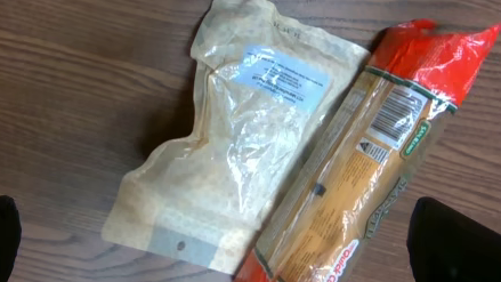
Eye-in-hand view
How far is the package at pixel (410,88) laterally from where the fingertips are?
Right by 15.0 cm.
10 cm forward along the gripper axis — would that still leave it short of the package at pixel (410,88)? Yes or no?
Yes.
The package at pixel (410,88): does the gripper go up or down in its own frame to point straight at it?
Down.
